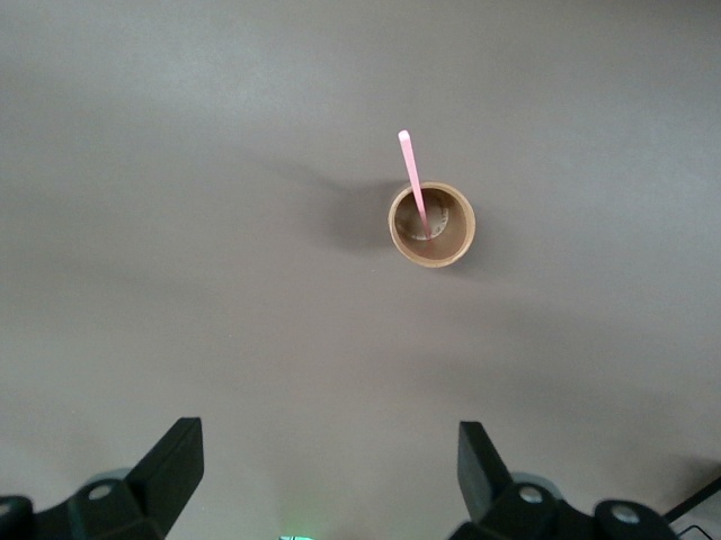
camera to the point at (53, 116) distance pls
(in inches) 20.8
Estimate the camera's range to the point at (527, 388). (in inches) 22.7
Give the pixel coordinates of the wooden cup. (435, 225)
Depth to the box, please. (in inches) not in view
